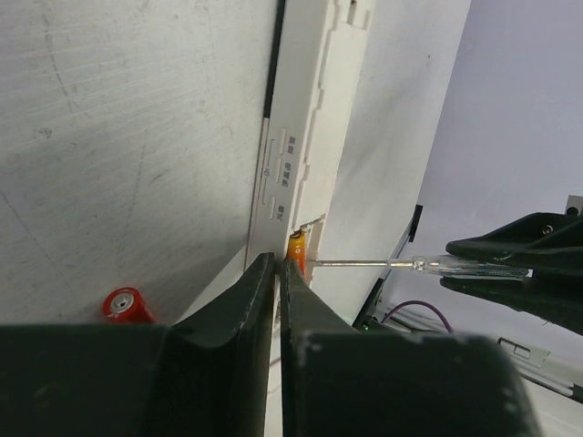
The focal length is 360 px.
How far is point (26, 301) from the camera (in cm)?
8.0
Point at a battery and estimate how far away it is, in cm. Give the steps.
Location: (124, 305)
Opposite edges: (103, 304), (146, 304)
Span in the image = 146 - 103 = 43 px
True span ≈ 1.1 cm
Depth = focal length * true span / span in the image = 360 * 1.1 / 43 = 9.2 cm
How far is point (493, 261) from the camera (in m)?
0.182
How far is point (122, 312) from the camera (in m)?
0.098
